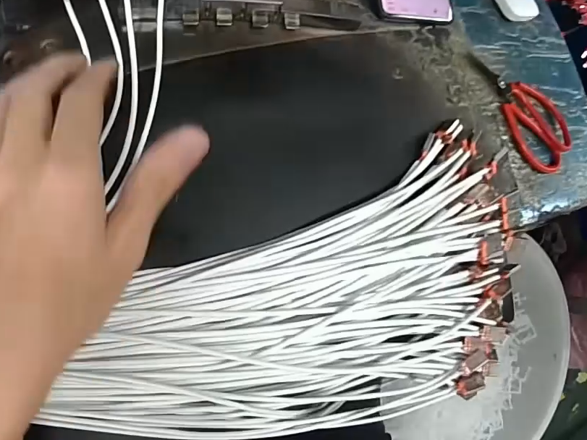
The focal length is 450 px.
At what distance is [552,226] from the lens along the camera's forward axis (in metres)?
1.170

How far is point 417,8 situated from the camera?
33.4 cm

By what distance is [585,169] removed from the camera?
388 millimetres

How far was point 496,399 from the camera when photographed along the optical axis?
2.662ft

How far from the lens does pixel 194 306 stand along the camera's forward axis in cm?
26.0

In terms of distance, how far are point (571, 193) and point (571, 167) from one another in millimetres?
27

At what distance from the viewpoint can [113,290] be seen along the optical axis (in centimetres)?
17.7

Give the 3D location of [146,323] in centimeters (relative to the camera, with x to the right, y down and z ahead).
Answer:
(-8.7, 6.2, 25.2)

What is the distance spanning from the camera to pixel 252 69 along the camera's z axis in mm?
316

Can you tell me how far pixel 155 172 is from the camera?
7.26 inches

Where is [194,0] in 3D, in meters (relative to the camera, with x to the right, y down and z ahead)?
(-0.064, -0.160, 0.287)

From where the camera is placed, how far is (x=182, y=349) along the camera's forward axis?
24.8 cm

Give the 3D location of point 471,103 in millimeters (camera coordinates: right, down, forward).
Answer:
(156, -101, 353)
